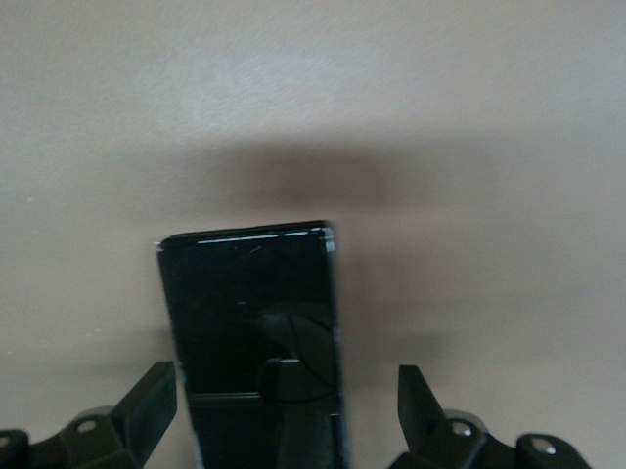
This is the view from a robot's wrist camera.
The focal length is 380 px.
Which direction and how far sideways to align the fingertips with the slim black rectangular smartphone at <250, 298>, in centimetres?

1.6 left

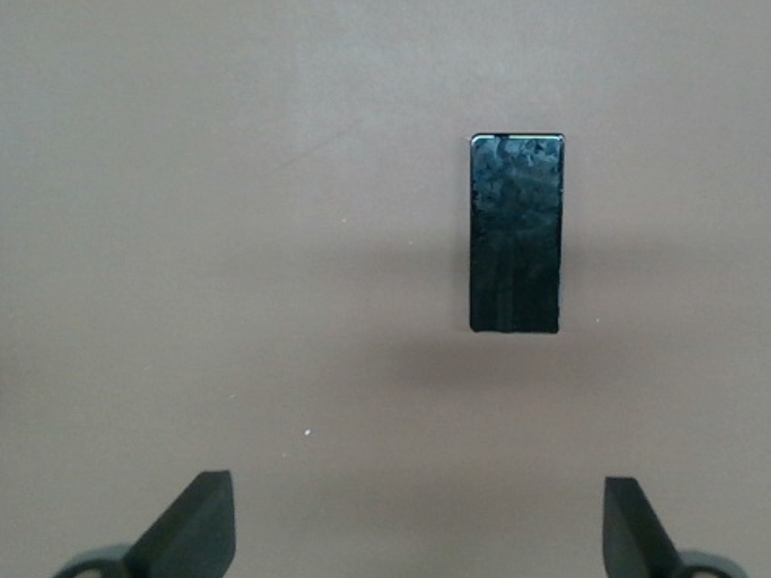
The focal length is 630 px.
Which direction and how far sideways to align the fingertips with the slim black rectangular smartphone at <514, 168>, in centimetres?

5.1 right

